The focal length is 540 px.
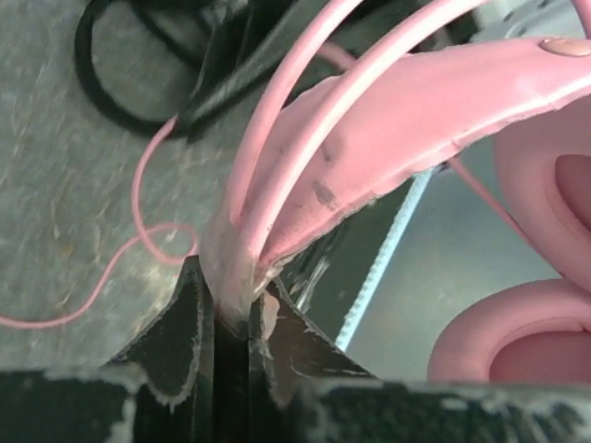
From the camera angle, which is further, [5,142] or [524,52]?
[5,142]

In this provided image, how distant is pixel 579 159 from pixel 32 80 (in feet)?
1.412

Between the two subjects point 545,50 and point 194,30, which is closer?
point 545,50

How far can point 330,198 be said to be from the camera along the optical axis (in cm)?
11.0

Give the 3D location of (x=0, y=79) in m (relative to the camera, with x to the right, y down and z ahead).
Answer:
(-0.255, -0.123, 0.434)

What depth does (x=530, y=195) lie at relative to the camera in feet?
0.673

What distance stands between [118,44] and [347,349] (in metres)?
0.372

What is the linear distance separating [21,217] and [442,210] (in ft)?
1.490

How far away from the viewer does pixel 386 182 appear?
0.111m

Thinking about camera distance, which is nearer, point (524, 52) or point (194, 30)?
point (524, 52)

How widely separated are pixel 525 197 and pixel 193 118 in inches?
5.58

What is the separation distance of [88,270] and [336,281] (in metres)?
0.242

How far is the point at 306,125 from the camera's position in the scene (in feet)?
0.353

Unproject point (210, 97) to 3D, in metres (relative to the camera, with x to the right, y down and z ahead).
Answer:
(-0.039, -0.057, 0.241)

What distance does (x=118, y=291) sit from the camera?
1.475 feet

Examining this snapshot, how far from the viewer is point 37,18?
0.461m

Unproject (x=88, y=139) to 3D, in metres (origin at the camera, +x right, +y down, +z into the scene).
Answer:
(-0.185, -0.073, 0.462)

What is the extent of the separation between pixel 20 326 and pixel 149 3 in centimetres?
31.6

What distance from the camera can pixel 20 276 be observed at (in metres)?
0.414

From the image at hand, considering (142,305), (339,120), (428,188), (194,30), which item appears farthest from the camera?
(428,188)

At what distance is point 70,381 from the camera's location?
0.036m

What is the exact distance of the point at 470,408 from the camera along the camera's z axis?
3.7cm

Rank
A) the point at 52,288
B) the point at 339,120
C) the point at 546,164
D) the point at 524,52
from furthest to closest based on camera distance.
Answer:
the point at 52,288 > the point at 546,164 > the point at 524,52 > the point at 339,120
